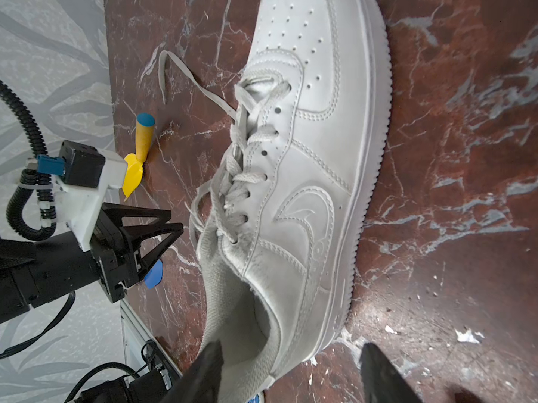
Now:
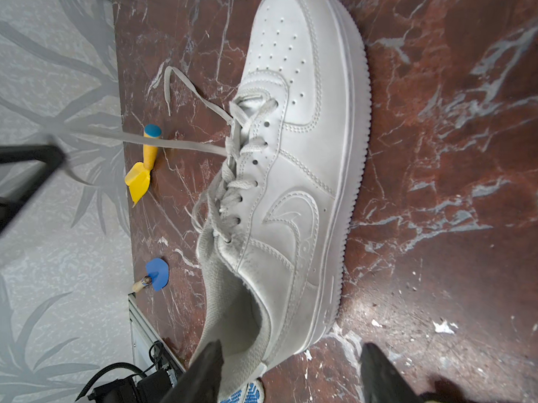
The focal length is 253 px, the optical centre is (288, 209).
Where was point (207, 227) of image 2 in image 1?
[210, 225]
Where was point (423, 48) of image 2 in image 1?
[455, 28]
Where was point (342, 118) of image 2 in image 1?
[361, 105]
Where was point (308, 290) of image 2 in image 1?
[320, 295]
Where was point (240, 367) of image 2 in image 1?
[246, 380]
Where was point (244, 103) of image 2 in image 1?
[252, 86]
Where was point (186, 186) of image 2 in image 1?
[182, 179]
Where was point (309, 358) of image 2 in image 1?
[314, 363]
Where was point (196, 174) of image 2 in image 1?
[193, 167]
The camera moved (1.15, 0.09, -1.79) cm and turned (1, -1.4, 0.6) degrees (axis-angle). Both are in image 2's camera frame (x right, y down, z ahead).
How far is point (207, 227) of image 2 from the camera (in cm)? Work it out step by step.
Match in image 1: (210, 225)
Lens distortion: small
With the camera's turn undone = (210, 225) rotated by (-1, 1.4, -0.6) degrees = (217, 230)
Disparity in x = 217 − 207 = 10 px
Pixels from centre = 217 − 288 = -71 px
Depth = (focal length × move right − pixels from centre × move ahead) / disparity = (253 × 1.15 − (-71) × (-1.79)) / 10 = (290.95 − 127.09) / 10 = 163.86 / 10 = 16.4 cm
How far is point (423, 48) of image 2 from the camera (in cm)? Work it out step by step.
Match in image 1: (455, 28)
Lens distortion: small, but non-square pixels can throw off triangulation
Estimated depth ≈ 16.4 cm
